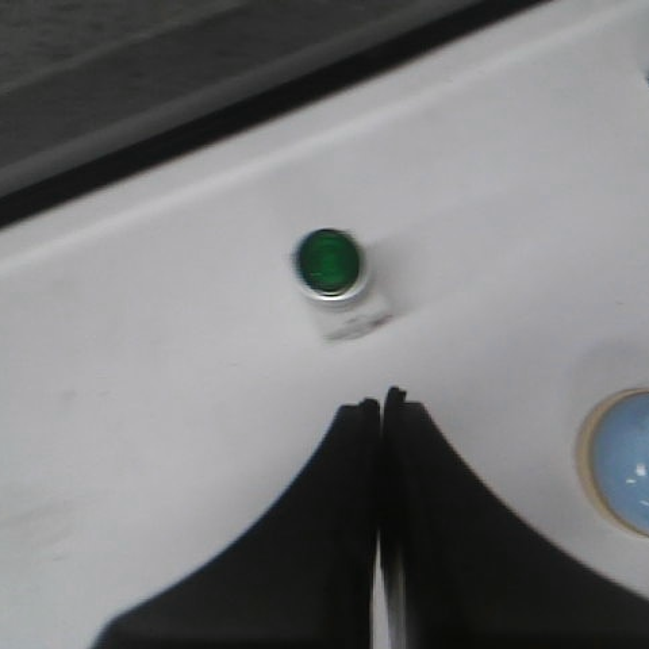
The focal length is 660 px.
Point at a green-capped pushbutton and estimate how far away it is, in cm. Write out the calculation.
Pixel: (330, 264)
Edges: (311, 234), (348, 289)
Size in the image = √((348 − 311)² + (289 − 234)²) = 66 px
True size ≈ 2.3 cm
Distance = focal length × true size / size in the image = 660 × 2.3 / 66 = 23.0 cm
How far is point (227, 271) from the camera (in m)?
0.308
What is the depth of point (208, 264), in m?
0.308
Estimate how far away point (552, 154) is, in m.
0.323
